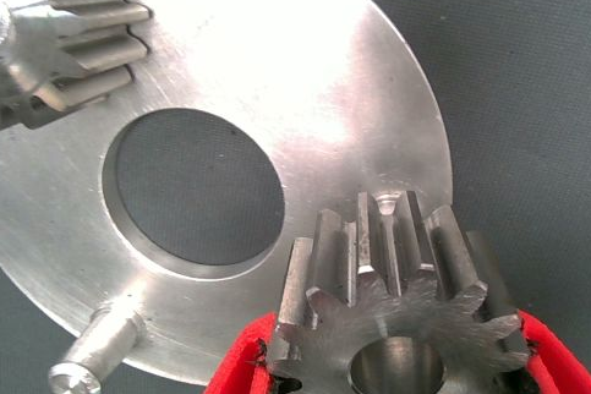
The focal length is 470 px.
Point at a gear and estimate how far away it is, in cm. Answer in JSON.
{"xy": [393, 340], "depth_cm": 7.7}
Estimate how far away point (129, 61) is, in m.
0.100
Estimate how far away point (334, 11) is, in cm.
10.1
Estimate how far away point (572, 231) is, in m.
0.128
